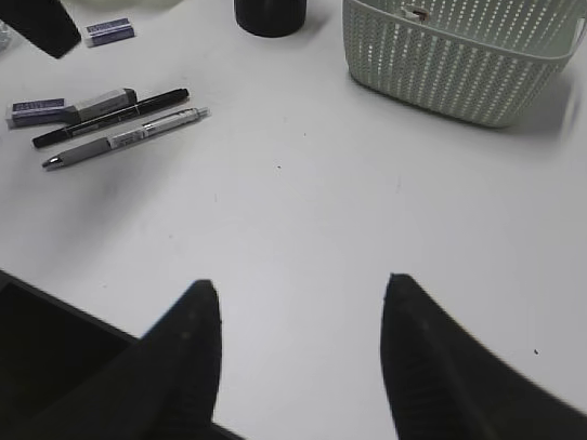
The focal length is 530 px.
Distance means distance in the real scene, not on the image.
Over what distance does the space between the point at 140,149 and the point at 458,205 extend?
270 millimetres

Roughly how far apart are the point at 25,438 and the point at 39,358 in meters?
1.076

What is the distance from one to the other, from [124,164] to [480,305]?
301mm

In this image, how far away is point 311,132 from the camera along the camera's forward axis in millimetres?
475

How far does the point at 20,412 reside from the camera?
3.154ft

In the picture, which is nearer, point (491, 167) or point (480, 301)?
point (480, 301)

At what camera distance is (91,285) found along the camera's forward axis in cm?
37.7

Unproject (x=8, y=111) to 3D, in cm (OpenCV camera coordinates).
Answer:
(-24.6, -9.4, 46.8)

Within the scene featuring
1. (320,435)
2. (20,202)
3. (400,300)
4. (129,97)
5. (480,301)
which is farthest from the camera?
(129,97)

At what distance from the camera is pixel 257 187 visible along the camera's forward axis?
43.3 centimetres

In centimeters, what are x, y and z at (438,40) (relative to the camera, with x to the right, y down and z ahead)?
(11.8, -14.7, 42.9)

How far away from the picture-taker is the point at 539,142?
1.560ft

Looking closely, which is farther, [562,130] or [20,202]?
[562,130]

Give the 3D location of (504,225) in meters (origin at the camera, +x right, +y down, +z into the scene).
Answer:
(0.166, 0.004, 0.416)

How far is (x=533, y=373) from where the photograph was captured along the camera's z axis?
1.129 feet

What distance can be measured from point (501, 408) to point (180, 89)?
0.469 meters

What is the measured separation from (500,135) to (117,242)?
1.122 feet

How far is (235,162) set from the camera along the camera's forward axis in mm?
449

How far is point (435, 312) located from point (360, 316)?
0.271 metres

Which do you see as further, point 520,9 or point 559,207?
point 520,9

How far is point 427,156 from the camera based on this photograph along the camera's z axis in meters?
0.461

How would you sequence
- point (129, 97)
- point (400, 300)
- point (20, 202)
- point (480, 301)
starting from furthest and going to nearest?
1. point (129, 97)
2. point (20, 202)
3. point (480, 301)
4. point (400, 300)

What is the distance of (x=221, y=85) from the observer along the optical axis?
51.1cm
